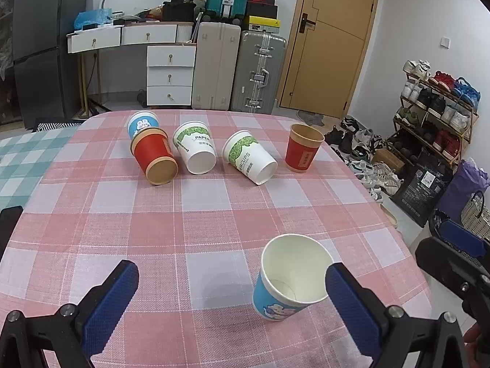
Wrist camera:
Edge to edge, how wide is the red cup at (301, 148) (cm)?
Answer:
6.2cm
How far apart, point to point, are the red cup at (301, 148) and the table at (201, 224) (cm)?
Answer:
24.4cm
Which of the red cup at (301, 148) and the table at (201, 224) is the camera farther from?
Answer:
the red cup
